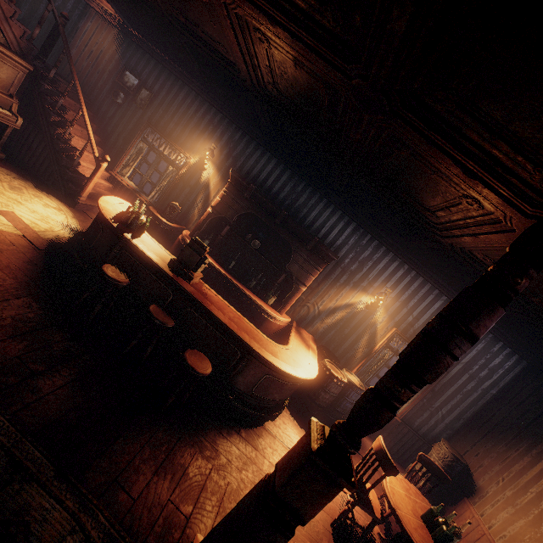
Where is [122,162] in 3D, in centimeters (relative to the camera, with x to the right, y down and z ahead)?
(-388, -284, 707)

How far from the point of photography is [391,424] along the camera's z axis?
6629mm

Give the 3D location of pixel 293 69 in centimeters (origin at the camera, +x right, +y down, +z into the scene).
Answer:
(24, -217, 292)

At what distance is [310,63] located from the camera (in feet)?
8.55

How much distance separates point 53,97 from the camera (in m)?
6.07

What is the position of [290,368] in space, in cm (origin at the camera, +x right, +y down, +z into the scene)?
(30, 151, 423)

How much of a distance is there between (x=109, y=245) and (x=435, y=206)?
466cm

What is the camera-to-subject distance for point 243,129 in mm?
6543

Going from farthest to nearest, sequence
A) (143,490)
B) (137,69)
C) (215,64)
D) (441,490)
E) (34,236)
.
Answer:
(137,69)
(441,490)
(215,64)
(34,236)
(143,490)

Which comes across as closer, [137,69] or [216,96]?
[216,96]

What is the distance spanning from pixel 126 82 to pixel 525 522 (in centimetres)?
1201

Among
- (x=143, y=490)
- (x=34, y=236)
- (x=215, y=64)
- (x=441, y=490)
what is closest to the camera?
(x=143, y=490)

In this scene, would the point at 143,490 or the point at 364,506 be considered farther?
the point at 364,506

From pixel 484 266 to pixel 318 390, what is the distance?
11.6 ft

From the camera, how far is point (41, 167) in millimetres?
6023

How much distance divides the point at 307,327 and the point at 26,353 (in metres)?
5.29

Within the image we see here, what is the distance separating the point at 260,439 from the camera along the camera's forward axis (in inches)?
158

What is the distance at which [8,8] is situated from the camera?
497cm

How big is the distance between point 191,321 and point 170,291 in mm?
557

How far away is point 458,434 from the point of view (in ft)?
20.8

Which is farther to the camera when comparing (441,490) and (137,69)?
(137,69)

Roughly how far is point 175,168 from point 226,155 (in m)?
1.39

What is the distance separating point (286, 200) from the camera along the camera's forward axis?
6.61m
